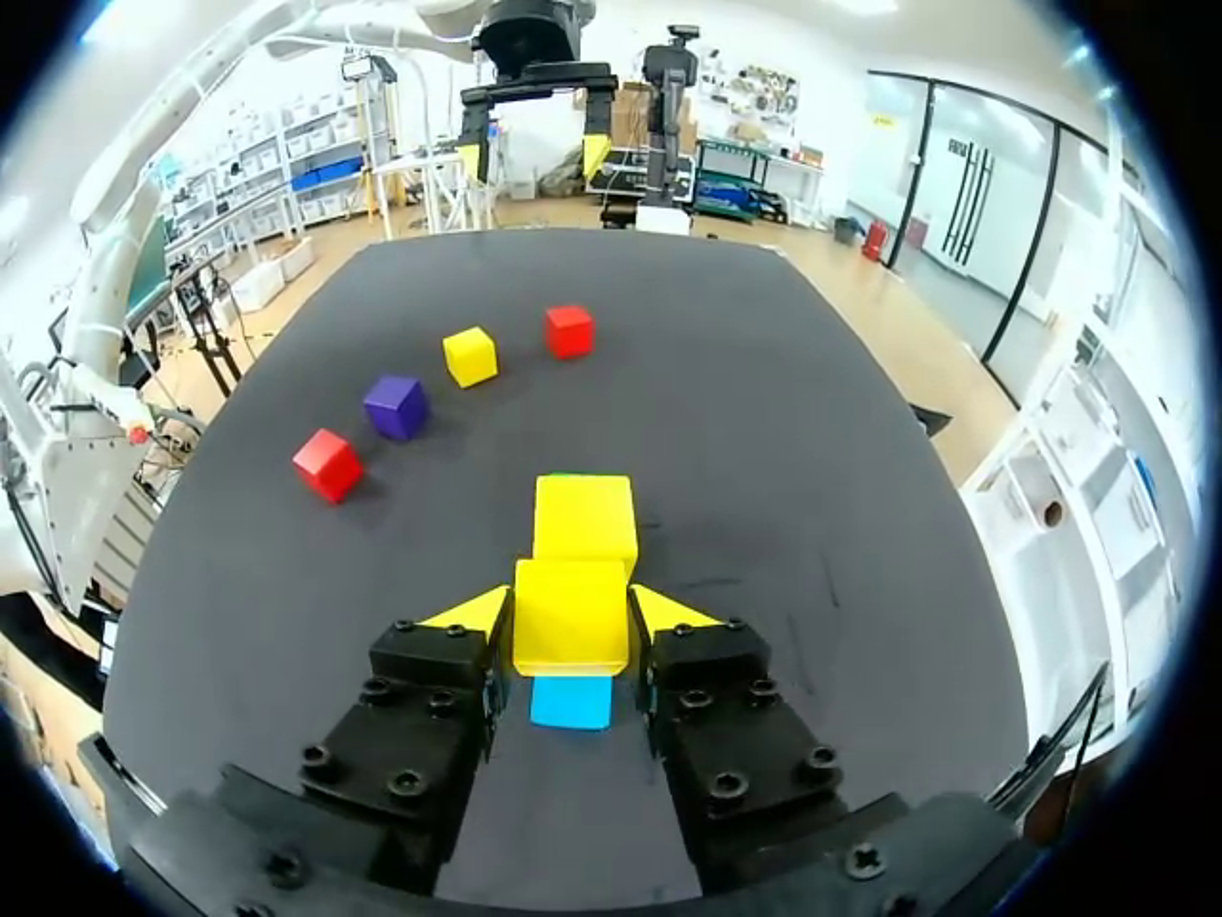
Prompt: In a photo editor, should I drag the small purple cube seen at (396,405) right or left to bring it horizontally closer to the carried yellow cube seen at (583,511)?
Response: Right.

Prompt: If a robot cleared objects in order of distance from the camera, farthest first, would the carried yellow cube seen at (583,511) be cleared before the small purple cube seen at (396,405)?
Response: No.

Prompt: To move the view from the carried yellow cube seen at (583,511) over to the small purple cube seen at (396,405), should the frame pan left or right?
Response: Left.

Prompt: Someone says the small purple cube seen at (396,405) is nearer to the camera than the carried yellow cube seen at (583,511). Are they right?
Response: No.

